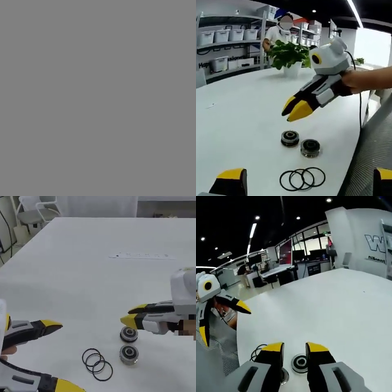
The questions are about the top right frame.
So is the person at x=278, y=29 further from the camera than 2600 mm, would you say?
no
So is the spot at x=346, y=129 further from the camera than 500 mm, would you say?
no
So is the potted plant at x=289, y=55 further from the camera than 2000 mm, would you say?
no
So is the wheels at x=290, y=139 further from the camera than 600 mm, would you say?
no
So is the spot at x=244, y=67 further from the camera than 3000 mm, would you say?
no
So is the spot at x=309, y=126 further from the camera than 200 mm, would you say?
yes
